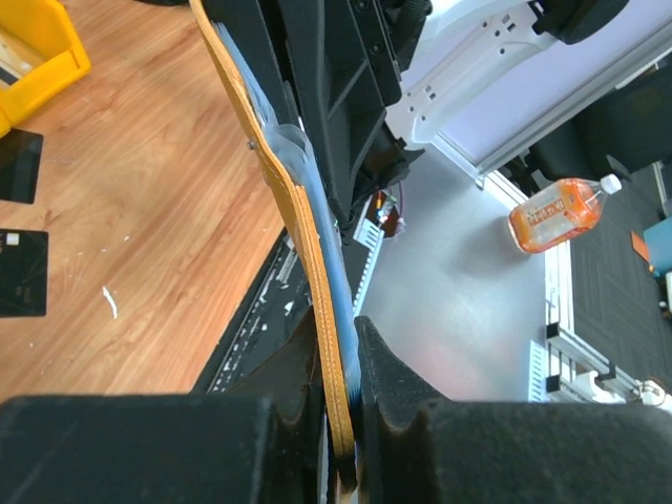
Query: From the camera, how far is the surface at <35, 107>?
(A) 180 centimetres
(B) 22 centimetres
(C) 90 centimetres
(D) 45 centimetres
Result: D
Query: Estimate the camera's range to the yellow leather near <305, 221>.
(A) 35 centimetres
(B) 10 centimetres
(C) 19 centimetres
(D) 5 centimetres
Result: B
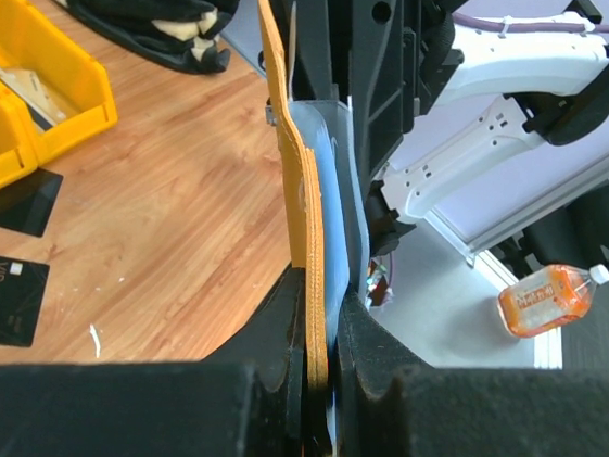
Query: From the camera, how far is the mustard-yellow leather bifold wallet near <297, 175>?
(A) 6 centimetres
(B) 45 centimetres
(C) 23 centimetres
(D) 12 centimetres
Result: D
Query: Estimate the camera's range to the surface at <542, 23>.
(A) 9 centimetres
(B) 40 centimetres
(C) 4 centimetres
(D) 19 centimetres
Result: B
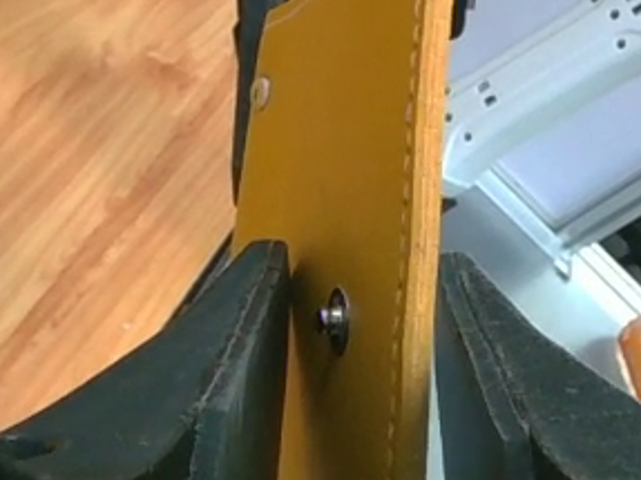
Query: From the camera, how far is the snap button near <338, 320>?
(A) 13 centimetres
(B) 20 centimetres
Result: A
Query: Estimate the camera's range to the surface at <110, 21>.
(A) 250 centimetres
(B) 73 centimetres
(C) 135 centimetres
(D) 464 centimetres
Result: B
